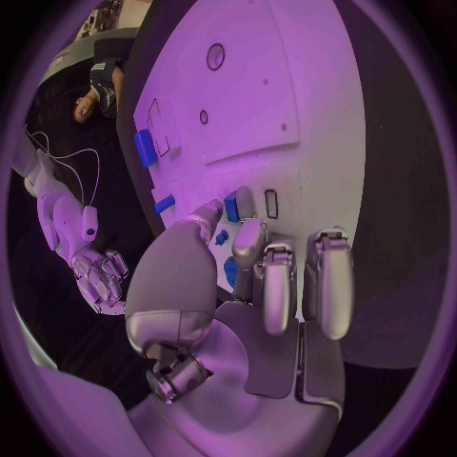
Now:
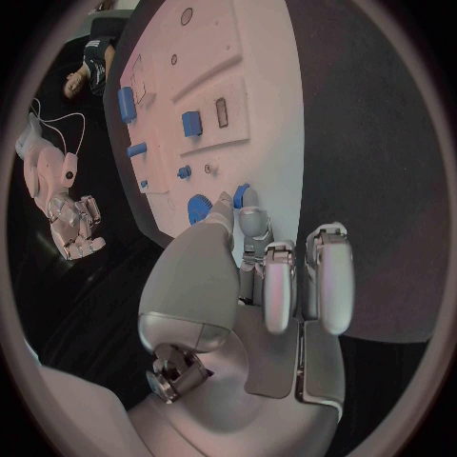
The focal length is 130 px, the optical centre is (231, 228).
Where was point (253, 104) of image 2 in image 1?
[308, 202]
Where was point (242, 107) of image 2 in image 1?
[296, 204]
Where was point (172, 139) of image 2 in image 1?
[206, 203]
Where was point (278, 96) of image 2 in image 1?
[336, 200]
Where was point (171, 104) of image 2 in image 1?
[203, 167]
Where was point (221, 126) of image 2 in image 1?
[269, 216]
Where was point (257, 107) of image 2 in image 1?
[312, 206]
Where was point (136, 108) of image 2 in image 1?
[157, 153]
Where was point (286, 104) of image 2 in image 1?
[342, 210]
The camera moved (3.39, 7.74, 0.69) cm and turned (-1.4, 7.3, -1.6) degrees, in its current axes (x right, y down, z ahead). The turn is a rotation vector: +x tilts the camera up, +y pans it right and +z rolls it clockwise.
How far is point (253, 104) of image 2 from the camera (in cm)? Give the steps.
Same point in image 1: (308, 202)
Lens distortion: too large to triangulate
Depth ≈ 10.4 cm
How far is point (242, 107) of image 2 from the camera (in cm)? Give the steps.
Same point in image 1: (296, 204)
Lens distortion: too large to triangulate
Depth ≈ 10.7 cm
